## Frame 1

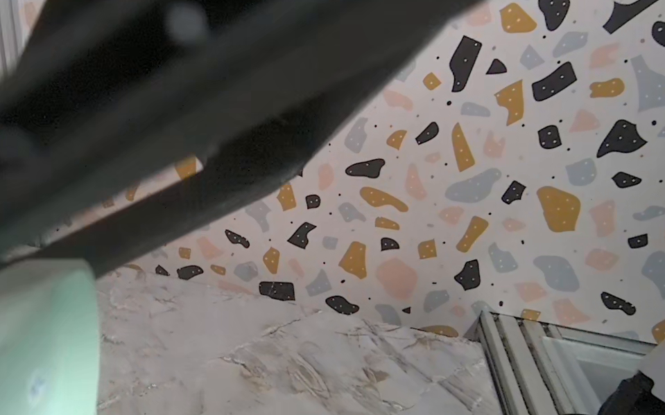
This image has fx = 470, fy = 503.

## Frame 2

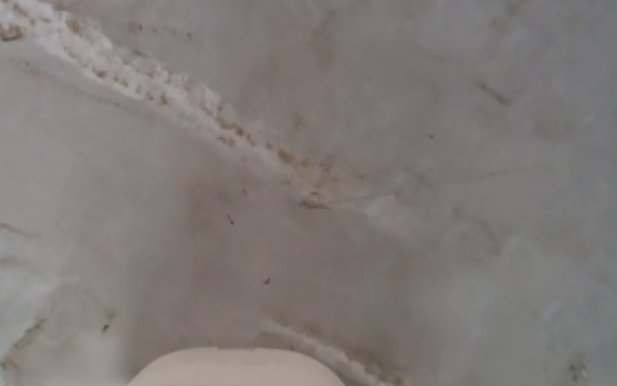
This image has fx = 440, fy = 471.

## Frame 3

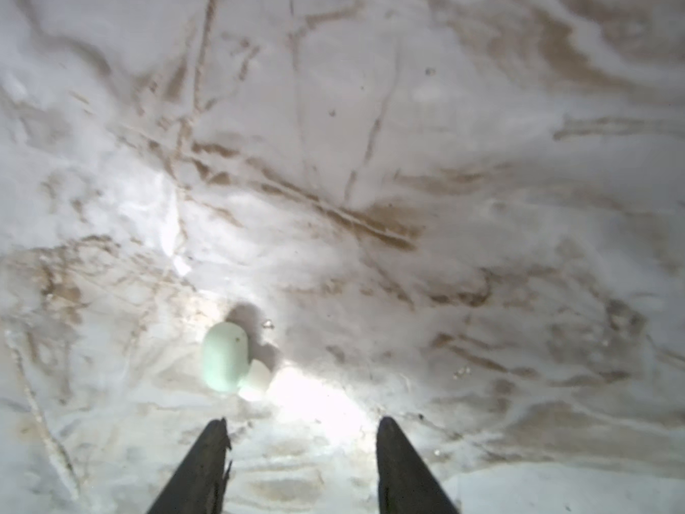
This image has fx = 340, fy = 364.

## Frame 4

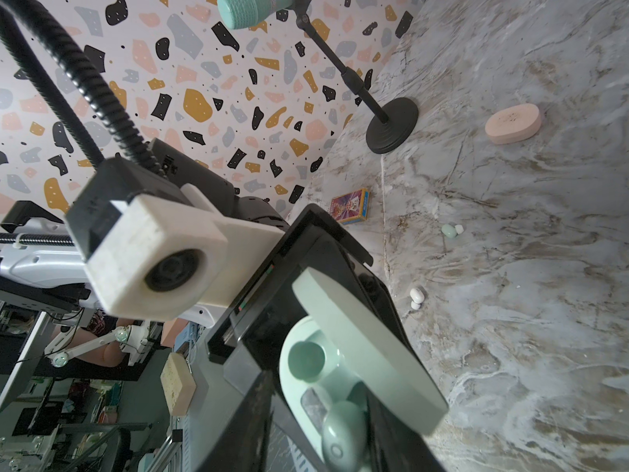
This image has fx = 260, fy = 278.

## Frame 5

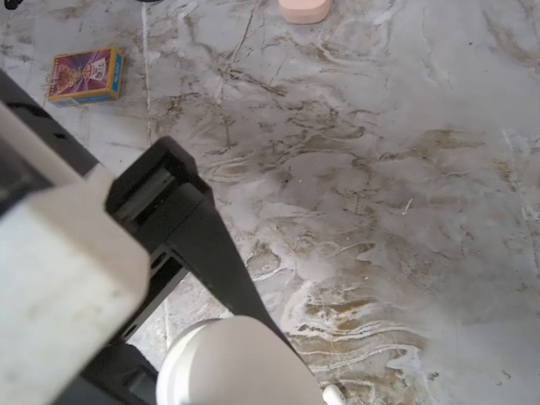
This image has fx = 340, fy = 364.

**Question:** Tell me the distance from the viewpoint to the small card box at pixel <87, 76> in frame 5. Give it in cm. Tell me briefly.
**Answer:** 45.0 cm.

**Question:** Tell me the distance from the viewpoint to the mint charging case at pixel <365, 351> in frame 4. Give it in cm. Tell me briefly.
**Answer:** Maybe 6.9 cm.

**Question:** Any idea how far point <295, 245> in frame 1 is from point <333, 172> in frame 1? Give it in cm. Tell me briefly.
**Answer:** Straight line: 12.0 cm.

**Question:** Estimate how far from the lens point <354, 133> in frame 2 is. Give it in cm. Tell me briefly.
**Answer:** 10.5 cm, roughly.

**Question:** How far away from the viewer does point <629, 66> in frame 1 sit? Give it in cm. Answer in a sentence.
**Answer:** Point <629, 66> in frame 1 sits about 64.0 cm away.

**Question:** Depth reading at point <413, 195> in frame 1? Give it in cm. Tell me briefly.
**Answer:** Somewhere near 69.4 cm.

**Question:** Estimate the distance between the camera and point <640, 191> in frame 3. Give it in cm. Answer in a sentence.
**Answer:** Its depth is about 10.1 cm.

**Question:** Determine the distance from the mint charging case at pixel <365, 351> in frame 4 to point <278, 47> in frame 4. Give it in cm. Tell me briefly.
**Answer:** Straight line: 69.6 cm.

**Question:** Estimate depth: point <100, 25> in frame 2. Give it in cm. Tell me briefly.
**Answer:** About 10.0 cm from the camera.

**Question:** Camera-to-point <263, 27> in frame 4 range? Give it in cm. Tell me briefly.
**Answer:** 57.8 cm.

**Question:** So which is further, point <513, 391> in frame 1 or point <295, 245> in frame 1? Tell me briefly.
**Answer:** Looks like point <295, 245> in frame 1.

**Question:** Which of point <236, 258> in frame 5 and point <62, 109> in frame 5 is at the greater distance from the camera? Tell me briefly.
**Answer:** Point <62, 109> in frame 5, by depth.

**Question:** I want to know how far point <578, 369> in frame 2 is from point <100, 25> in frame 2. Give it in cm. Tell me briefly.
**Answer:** approx 13.7 cm

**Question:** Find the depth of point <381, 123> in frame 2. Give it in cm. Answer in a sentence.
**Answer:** Its depth is about 10.6 cm.

